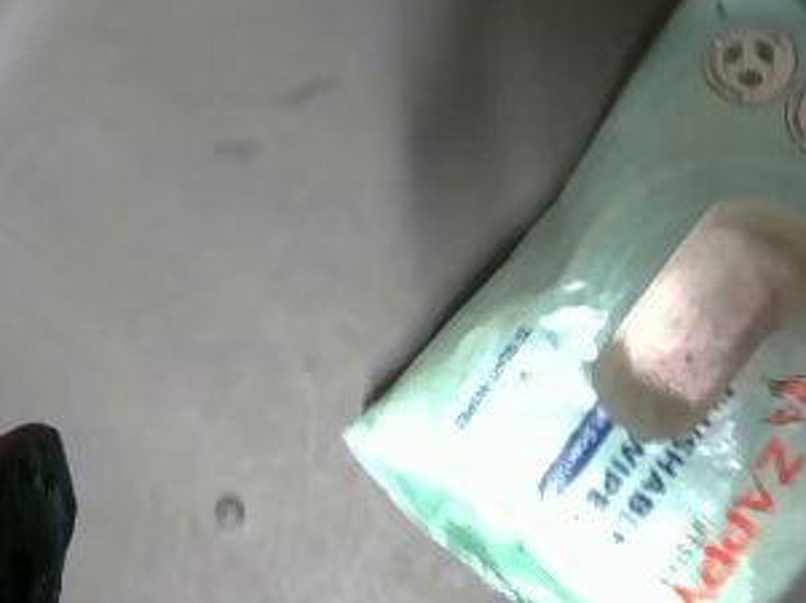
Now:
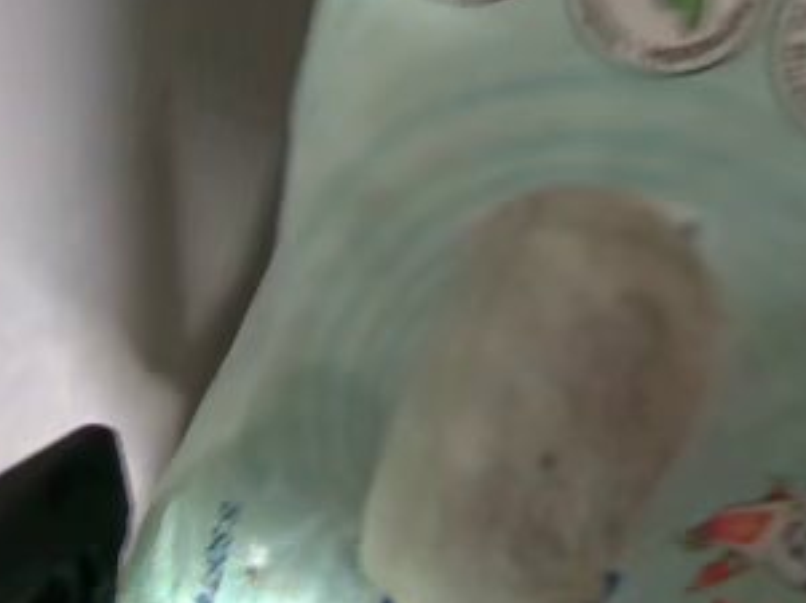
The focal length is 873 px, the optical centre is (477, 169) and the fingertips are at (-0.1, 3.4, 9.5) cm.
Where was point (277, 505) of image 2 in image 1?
[553, 328]
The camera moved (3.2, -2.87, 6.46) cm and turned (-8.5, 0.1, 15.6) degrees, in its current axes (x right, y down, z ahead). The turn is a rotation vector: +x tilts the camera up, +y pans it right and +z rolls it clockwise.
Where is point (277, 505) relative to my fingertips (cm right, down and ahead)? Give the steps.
Match in image 1: (553, 328)
Lens distortion: small
With the camera's turn undone = (553, 328) rotated by (8.5, -0.1, -15.6) degrees = (572, 173)
Disparity in y = 173 - 505 = -332 px
Pixels from centre = 173 - 169 = 4 px
Depth = (focal length · move down - pixels from centre · move ahead) / disparity = (873 · (-2.87) - 4 · 6.46) / (-332) = (-2505.51 - 25.84) / (-332) = -2531.35 / (-332) = 7.6 cm
Right of the camera = (x - centre x) · depth / focal length = (277 - 477) · 7.6 / 873 = -1.7 cm
Down from the camera = (y - centre y) · depth / focal length = (505 - 169) · 7.6 / 873 = 2.9 cm
From the fingertips = (right, down, depth) - fingertips = (-1.7, 2.9, 7.6) - (-0.1, 3.4, 9.5) = (-1.6, -0.5, -1.9) cm
Is that point where the fingertips would close? maybe
